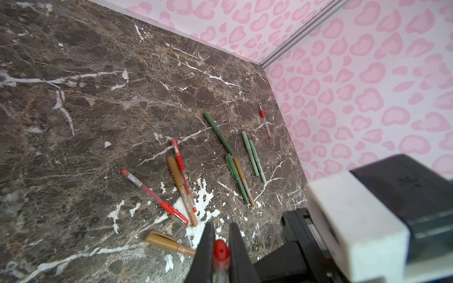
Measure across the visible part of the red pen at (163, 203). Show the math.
Physical size ≈ 14.5 cm
Edges: (121, 170), (188, 223)
Size in pixels = sqrt((188 - 121)^2 + (223 - 170)^2) = 85 px
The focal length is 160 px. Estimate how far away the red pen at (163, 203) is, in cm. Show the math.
Depth = focal length * physical size / size in pixels = 160 * 14.5 / 85 = 27.3 cm
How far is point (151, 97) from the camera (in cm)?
34.6
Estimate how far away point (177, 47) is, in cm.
45.0
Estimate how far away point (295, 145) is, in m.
0.825
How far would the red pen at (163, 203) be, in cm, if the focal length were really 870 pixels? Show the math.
Depth = focal length * physical size / size in pixels = 870 * 14.5 / 85 = 148.4 cm
